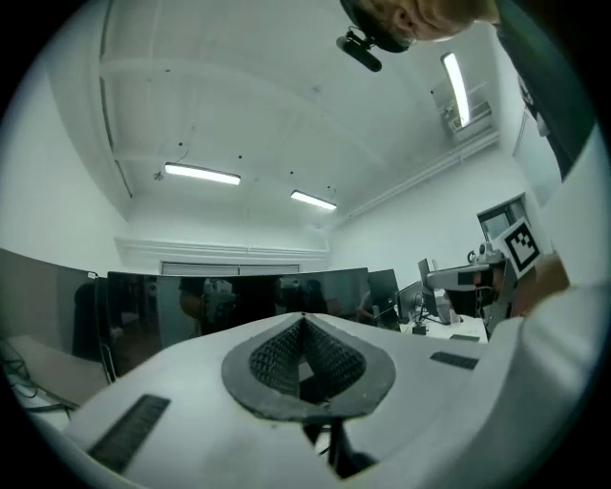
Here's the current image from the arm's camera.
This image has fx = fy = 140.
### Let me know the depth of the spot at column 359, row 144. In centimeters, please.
~230.6cm

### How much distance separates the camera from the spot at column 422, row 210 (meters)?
~2.616m

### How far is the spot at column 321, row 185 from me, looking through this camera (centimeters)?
~346.0cm

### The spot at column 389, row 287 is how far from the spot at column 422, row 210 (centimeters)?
~244.9cm

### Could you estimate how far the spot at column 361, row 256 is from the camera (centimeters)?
~381.4cm

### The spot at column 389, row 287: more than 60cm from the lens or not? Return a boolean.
True

